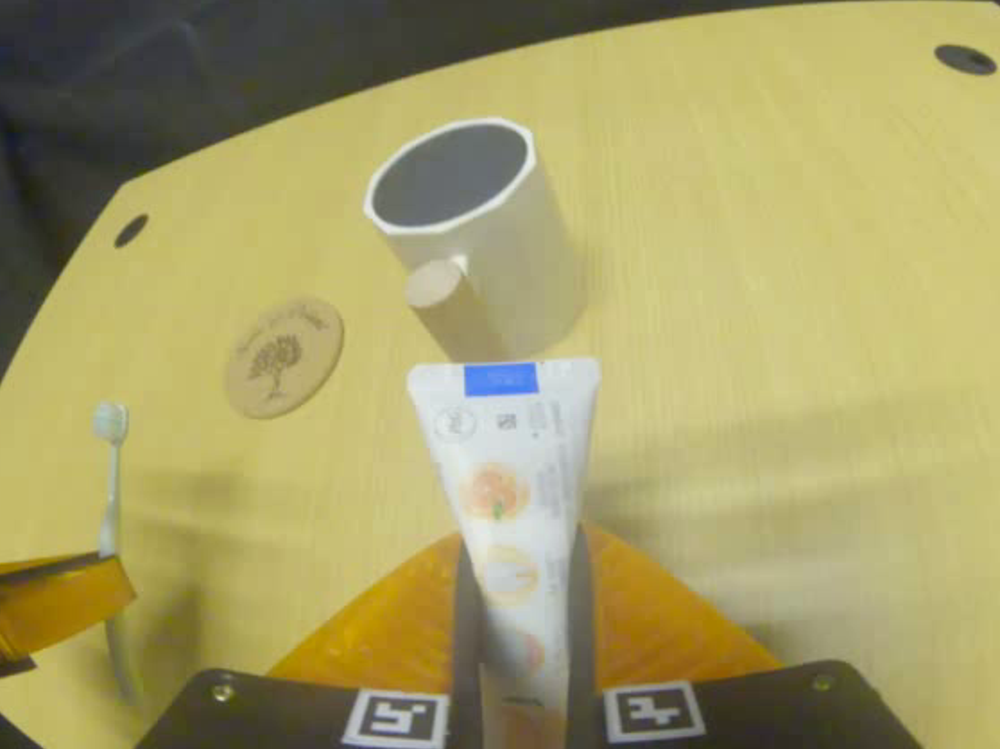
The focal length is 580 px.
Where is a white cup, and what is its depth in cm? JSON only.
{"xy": [504, 251], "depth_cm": 23.0}
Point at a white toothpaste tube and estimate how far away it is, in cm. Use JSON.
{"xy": [511, 409], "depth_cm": 13.3}
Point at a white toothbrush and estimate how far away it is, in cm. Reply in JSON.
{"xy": [113, 409], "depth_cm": 19.4}
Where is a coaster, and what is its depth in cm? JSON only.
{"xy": [289, 350], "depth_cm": 33.5}
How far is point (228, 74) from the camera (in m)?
0.626
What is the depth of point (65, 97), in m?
0.641
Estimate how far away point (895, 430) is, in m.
0.198
